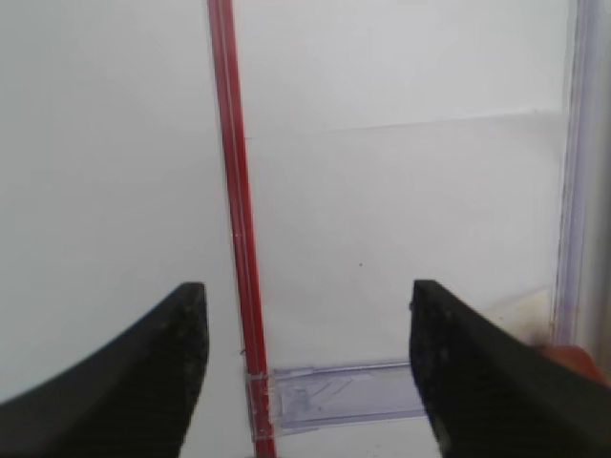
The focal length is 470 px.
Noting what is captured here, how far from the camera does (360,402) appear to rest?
0.860 ft

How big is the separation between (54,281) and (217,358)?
0.299ft

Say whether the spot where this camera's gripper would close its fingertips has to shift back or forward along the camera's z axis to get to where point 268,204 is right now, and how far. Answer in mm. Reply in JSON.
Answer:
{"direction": "forward", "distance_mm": 109}

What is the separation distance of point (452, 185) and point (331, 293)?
82mm

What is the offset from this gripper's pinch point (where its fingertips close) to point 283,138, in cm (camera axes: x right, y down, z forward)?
(-1.2, -6.0, 10.0)

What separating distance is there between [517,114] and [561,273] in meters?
0.088

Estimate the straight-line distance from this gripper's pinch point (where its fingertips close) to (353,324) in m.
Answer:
0.135

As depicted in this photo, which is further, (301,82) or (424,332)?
(301,82)

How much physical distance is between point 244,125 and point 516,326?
178 millimetres

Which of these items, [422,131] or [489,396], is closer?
[489,396]

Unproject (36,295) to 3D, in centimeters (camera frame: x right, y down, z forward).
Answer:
(-13.7, 4.5, 23.9)

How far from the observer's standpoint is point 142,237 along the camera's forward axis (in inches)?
9.15

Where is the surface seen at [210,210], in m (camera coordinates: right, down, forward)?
(-0.047, 0.002, 0.230)

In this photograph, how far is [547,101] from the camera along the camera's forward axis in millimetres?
221

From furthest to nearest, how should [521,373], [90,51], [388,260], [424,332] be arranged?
[388,260] > [90,51] > [424,332] > [521,373]

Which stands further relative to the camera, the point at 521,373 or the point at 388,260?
the point at 388,260

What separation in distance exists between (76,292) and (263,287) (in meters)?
0.094

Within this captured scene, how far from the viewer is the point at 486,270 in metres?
0.243

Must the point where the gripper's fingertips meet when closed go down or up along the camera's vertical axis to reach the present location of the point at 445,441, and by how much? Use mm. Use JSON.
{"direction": "down", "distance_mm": 21}

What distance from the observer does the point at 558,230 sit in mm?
238

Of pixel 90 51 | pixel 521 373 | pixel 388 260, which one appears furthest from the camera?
pixel 388 260

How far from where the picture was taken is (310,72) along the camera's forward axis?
21.4 cm

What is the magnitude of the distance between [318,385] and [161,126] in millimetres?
160

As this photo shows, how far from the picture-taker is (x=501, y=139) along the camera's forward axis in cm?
22.5

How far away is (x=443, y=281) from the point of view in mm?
244

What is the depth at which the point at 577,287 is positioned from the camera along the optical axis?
24.7 centimetres

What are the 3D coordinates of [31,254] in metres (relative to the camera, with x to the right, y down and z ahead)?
(-0.136, 0.024, 0.233)
